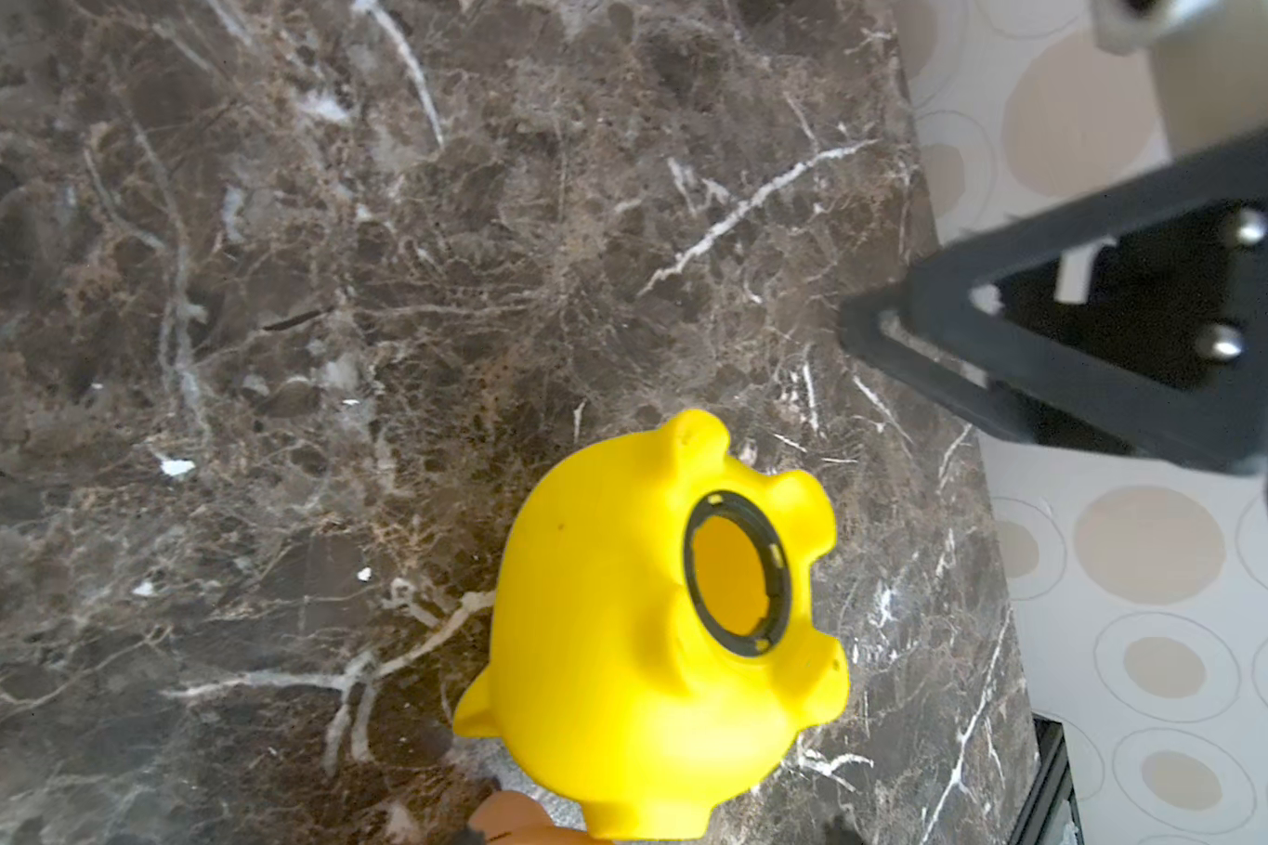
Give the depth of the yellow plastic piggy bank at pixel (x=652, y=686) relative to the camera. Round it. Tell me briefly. I'd say 16 centimetres.
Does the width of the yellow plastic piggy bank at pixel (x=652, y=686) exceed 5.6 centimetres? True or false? True
